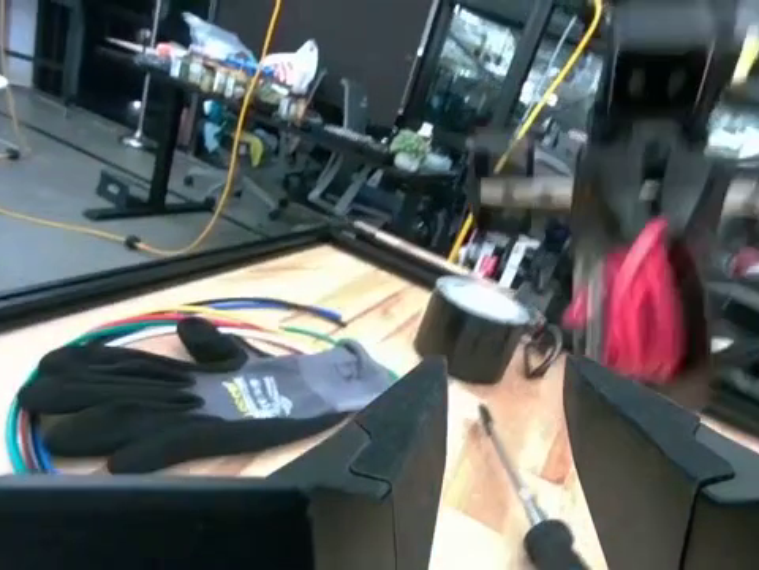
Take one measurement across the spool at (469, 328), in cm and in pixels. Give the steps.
Actual span ~ 10.2 cm
Opposite edges: (427, 305), (513, 352)
Apparent span = sqrt((513 - 427)**2 + (352 - 305)**2) = 98 px
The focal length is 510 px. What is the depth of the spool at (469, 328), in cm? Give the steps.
Depth = focal length * actual span / apparent span = 510 * 10.2 / 98 = 53.1 cm
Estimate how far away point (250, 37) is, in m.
3.375
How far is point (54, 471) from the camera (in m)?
0.259
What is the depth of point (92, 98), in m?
4.443
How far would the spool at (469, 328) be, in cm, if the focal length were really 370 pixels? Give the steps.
Depth = focal length * actual span / apparent span = 370 * 10.2 / 98 = 38.5 cm
